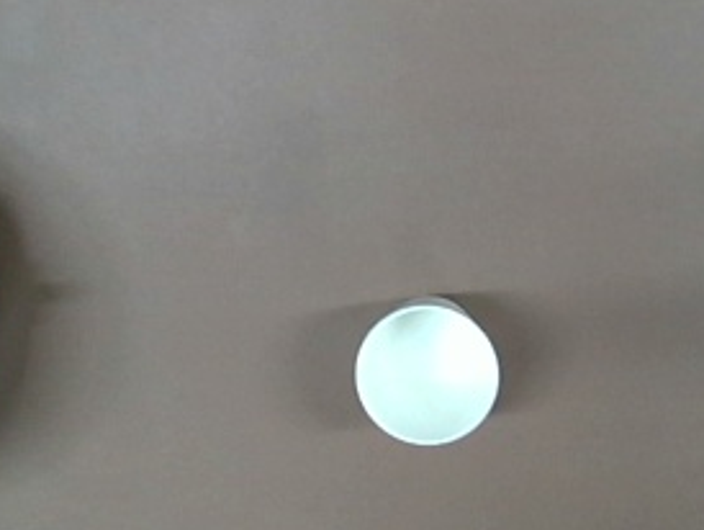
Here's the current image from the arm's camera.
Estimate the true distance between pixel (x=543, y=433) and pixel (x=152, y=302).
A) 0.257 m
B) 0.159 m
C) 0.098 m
A)
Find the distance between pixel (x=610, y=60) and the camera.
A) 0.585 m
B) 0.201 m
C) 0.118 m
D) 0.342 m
A)
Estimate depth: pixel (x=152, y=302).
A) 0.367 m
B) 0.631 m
B)
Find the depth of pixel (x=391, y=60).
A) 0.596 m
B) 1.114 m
A)
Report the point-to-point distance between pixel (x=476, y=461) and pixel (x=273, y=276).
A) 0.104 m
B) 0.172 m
B)
